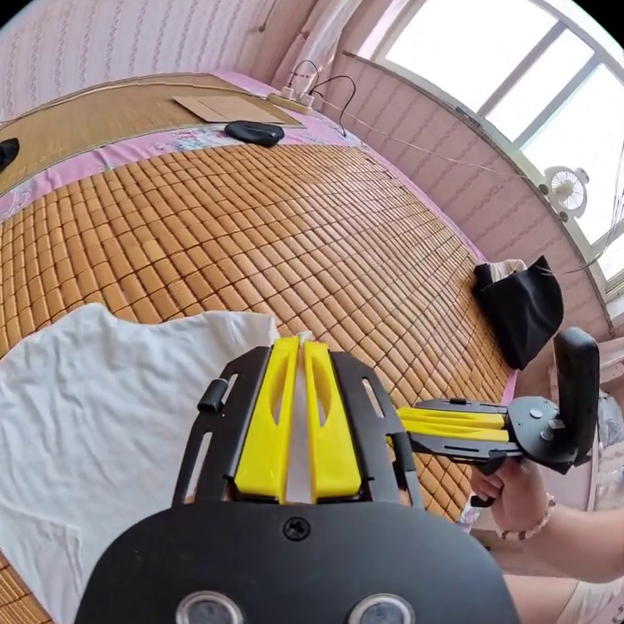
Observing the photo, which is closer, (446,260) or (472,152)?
(446,260)

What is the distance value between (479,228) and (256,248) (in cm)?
141.6

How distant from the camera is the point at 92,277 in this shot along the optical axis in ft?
0.753

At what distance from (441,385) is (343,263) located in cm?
26.9

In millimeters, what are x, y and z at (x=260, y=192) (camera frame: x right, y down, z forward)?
(-98, -234, 437)

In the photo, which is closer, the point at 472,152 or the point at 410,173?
the point at 472,152

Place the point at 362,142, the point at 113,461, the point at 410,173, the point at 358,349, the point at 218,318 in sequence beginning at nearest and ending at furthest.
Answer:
the point at 113,461
the point at 218,318
the point at 358,349
the point at 362,142
the point at 410,173

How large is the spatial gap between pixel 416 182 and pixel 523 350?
121.5 cm

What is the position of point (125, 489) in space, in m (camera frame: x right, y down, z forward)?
(-0.179, 0.164, 0.147)

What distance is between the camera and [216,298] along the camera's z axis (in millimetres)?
288

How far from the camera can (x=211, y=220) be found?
34.9cm

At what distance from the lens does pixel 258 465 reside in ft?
0.198

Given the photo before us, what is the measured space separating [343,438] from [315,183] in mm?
574

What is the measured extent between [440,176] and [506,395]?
127.6 centimetres

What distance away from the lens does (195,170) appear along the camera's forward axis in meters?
0.403

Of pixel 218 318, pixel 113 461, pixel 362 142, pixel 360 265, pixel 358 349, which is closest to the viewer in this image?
pixel 113 461

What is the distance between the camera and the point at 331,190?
543mm

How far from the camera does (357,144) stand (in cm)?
85.8

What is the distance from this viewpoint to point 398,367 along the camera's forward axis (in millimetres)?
347

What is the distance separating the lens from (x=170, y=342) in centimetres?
23.6

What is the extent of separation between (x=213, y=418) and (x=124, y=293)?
0.860 feet

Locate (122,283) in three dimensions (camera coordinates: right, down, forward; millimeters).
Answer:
(-233, -41, 245)

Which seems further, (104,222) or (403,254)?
(403,254)
